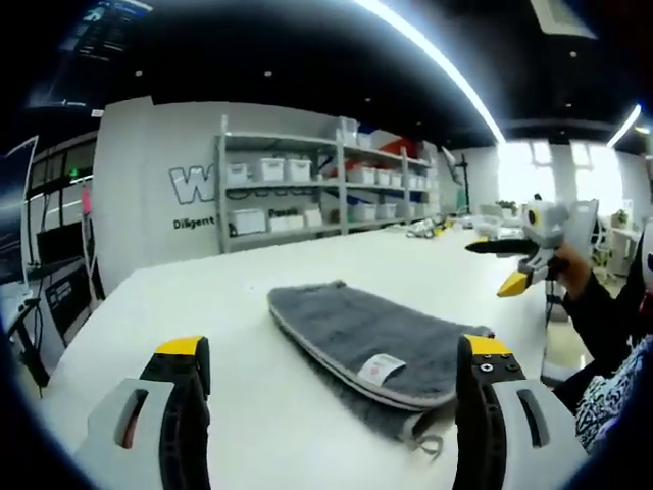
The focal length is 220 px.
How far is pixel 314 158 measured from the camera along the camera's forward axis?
10.904 ft

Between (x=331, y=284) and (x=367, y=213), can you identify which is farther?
(x=367, y=213)

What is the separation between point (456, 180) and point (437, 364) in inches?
86.12

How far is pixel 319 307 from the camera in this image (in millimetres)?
343

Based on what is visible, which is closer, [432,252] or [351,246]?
[432,252]

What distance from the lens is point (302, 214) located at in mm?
3031

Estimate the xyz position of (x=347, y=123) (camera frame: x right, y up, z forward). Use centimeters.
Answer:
(26.7, 183.9, 288.8)

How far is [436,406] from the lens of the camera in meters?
0.13

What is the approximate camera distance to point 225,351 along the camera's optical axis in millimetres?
260

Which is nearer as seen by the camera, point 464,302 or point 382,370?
point 382,370

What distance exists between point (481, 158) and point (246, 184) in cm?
619.1

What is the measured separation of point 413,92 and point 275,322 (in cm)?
385.9

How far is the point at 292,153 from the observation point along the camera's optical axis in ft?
10.04

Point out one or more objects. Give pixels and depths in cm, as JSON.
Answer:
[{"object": "grey towel", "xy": [352, 327], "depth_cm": 28.6}, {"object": "white table", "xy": [204, 296], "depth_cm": 47.0}, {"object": "white label", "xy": [381, 370], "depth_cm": 18.8}]

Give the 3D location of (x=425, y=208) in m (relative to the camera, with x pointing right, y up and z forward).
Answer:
(2.268, 0.855, 4.695)

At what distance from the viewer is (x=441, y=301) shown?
1.259 ft

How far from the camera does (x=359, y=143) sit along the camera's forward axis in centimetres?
310.5

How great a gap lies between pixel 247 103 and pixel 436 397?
139.27 inches
